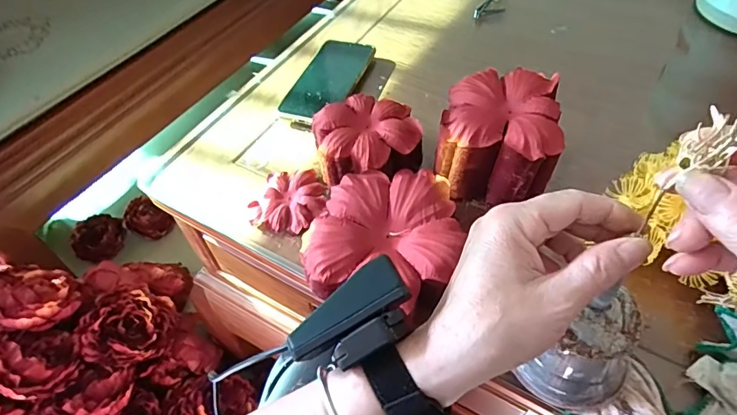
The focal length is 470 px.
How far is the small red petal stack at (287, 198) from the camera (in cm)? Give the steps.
Edge pixels: (247, 205), (325, 205)
True size parallel to the image plane: about 7.9 cm
Size in pixels = 325 - 247 = 78 px
Distance = focal length * true size / size in pixels = 470 * 7.9 / 78 = 47.6 cm
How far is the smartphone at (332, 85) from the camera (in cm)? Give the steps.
Edge pixels: (356, 43), (299, 119)
True size parallel to the image plane: about 11.7 cm
Size in pixels = sqrt((356 - 299)^2 + (119 - 43)^2) = 95 px
Distance = focal length * true size / size in pixels = 470 * 11.7 / 95 = 57.9 cm
